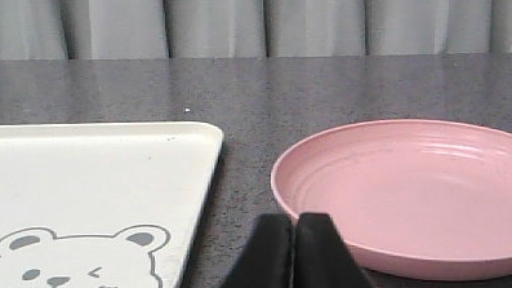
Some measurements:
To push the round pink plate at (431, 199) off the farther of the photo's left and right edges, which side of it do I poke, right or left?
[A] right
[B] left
A
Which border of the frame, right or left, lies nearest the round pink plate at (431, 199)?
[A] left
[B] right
B
